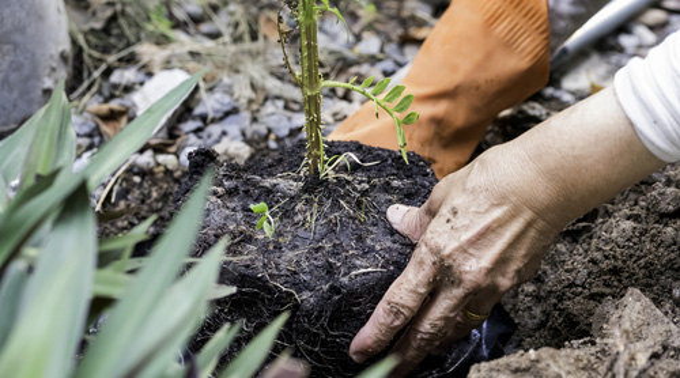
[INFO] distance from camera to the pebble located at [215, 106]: 1.171 metres.
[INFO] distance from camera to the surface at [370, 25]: 1.335 metres.
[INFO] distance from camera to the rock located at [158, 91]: 1.169 metres.
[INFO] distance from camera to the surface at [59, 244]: 0.547 metres.
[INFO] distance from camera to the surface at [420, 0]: 1.397 metres.
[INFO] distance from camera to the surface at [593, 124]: 0.698 metres.
